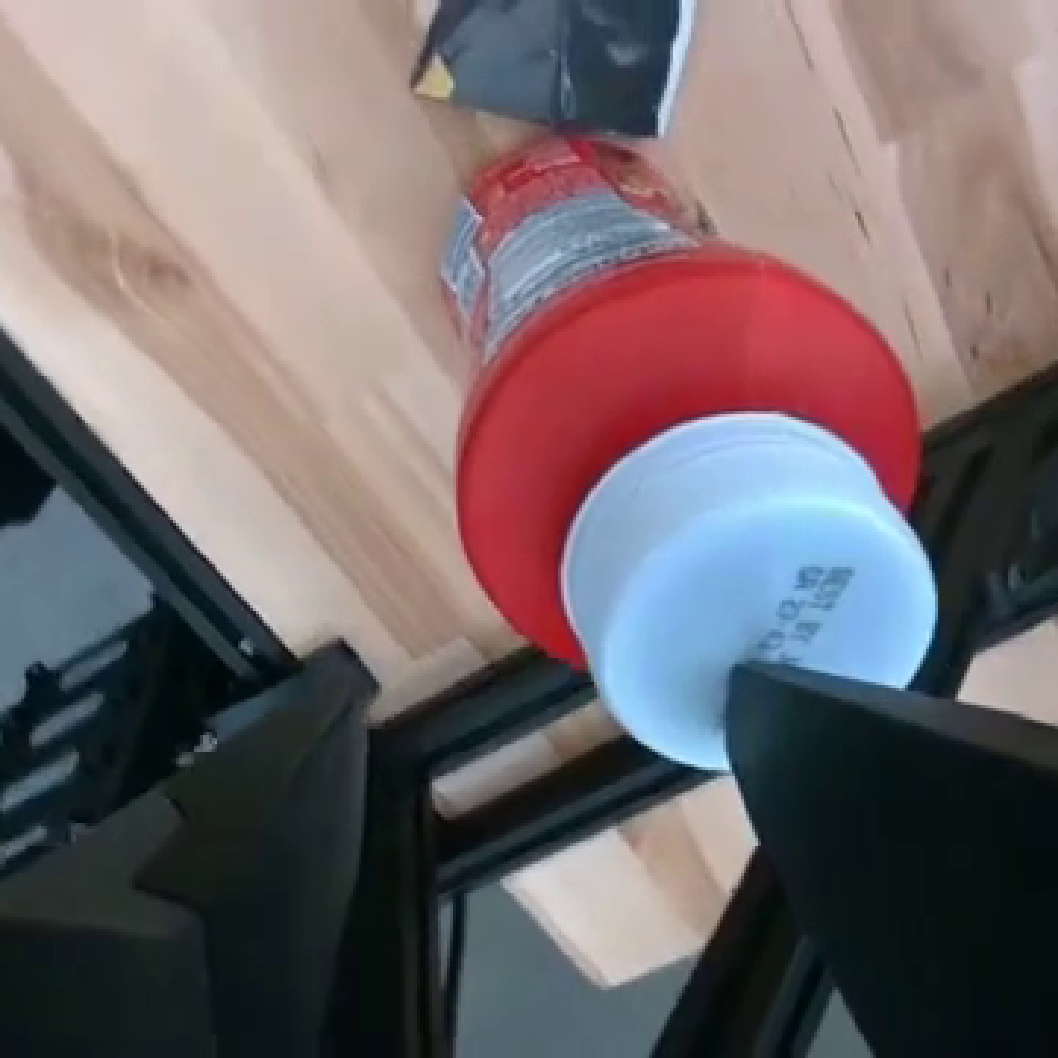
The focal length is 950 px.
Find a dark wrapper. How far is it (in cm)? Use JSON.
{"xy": [545, 60], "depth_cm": 22.9}
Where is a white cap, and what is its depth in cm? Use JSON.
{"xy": [700, 468], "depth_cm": 10.4}
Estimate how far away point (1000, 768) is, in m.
0.062
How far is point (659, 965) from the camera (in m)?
0.409
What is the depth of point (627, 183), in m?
0.208
